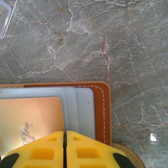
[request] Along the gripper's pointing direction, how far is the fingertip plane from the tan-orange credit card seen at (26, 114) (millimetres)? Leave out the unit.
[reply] 10
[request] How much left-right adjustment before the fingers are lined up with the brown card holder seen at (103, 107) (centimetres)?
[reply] 2.3 to the right
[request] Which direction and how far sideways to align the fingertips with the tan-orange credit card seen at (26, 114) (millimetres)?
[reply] 27 to the left
